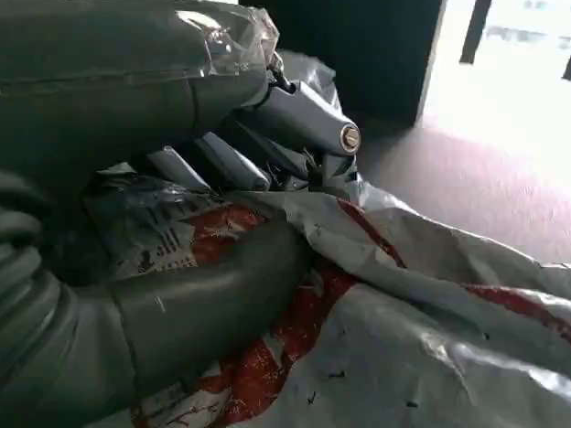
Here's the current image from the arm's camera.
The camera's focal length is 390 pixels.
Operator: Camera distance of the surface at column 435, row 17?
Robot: 23.4 cm
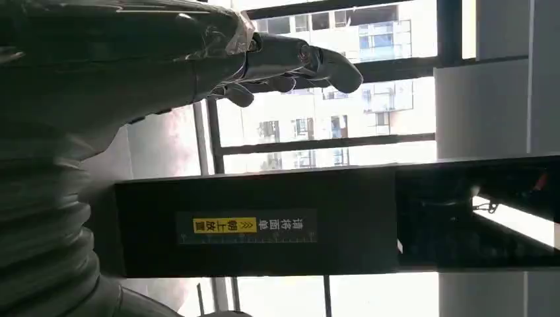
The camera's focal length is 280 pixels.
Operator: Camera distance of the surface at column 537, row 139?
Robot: 174.7 cm
